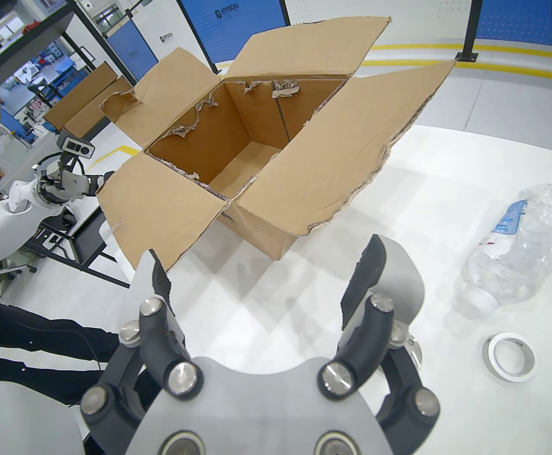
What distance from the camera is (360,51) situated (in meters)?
0.276

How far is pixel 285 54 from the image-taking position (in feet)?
1.167

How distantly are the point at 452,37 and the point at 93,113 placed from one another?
7.594 feet

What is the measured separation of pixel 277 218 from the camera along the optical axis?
0.186 m

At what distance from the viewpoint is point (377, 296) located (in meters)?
0.076

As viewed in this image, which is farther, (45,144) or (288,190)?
(45,144)

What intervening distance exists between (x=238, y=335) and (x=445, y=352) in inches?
10.41

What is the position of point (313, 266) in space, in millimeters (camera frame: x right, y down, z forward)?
(75, 57, 325)

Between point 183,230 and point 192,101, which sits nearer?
point 183,230

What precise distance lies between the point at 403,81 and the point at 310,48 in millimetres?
216

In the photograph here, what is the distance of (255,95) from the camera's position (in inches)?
16.21

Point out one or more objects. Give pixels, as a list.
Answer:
- white tape ring [509, 358]

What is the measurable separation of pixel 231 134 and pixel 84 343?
3.472 feet

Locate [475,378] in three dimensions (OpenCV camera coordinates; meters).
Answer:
(0.221, 0.152, 0.194)

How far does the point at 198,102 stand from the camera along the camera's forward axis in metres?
0.432

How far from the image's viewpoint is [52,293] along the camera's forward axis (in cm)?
175.6

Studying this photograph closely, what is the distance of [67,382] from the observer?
0.764m

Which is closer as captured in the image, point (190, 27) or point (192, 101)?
point (192, 101)
